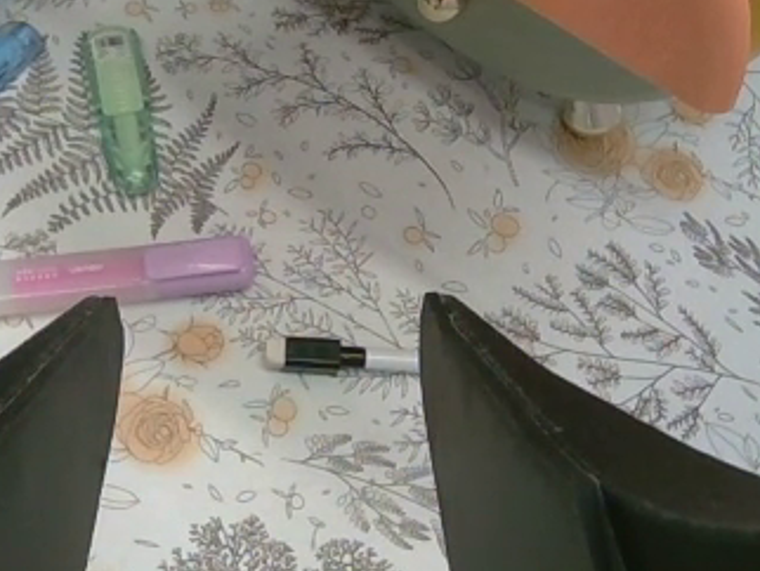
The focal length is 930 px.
Of the two sideways gaps around the pink highlighter near (215, 265), is the gap to the left border the smaller one?
yes

Which way should the pink highlighter near (215, 265) be pushed to move it toward the middle of the photo, right or left?
right

